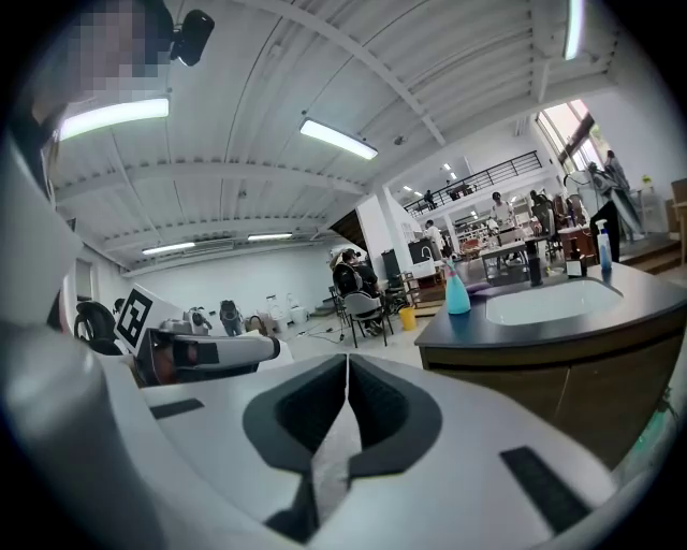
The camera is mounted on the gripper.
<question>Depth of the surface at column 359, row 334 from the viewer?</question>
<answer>259.2 centimeters</answer>
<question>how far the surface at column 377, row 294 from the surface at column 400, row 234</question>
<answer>167.7 centimeters</answer>
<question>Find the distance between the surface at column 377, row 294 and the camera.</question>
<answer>208.4 centimeters</answer>
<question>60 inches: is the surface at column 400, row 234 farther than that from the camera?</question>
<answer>yes</answer>
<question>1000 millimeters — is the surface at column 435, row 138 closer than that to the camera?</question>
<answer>no</answer>
